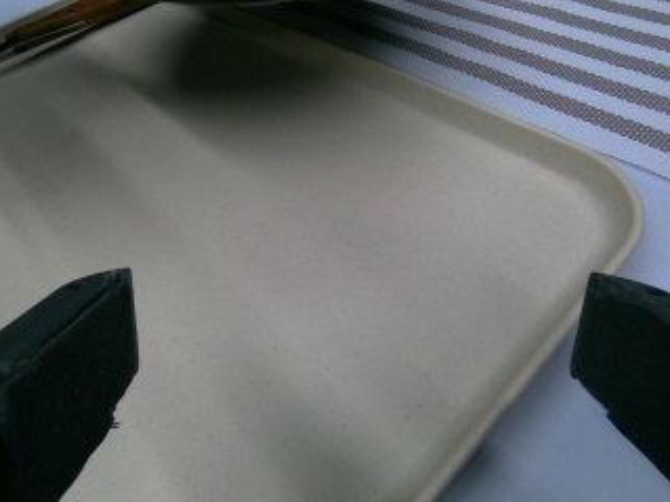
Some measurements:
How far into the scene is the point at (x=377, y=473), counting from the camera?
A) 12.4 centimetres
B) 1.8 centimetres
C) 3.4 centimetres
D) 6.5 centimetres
A) 12.4 centimetres
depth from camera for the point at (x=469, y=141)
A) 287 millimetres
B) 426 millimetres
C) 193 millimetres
C) 193 millimetres
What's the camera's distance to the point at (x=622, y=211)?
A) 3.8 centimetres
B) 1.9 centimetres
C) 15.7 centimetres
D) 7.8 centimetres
C) 15.7 centimetres
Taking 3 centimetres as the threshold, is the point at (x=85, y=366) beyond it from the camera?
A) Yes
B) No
A) Yes
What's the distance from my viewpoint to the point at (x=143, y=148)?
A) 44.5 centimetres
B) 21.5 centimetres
B) 21.5 centimetres
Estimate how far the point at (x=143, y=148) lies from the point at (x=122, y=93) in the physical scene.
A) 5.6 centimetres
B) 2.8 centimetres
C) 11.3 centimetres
A) 5.6 centimetres
